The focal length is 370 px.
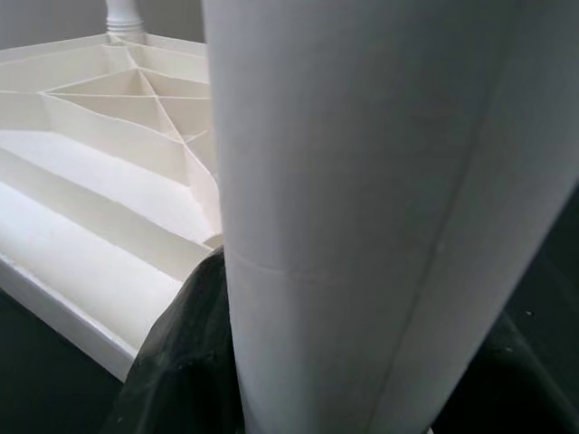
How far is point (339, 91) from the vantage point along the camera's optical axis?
0.045 metres

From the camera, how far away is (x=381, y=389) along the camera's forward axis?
0.054m

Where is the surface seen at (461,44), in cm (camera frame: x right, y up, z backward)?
(1.9, 1.8, -4.0)

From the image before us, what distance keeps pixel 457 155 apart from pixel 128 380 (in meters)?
0.057

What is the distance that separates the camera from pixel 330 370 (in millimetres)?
53

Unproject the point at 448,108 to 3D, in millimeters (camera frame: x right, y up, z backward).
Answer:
(19, 12, -43)

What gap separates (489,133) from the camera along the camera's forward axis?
4.4 cm

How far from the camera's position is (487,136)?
0.144 feet

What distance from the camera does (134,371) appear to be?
5.6 cm

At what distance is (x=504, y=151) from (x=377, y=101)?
0.056ft

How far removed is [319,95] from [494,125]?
0.021m

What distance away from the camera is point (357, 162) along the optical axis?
0.047m

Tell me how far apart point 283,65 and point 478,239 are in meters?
0.035

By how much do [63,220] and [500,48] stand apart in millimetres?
194

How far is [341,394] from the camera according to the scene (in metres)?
0.054

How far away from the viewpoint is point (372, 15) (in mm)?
39

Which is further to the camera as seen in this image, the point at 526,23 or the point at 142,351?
the point at 142,351

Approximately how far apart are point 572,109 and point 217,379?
60 millimetres

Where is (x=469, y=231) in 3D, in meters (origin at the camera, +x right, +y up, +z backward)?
(0.024, -0.003, -0.050)
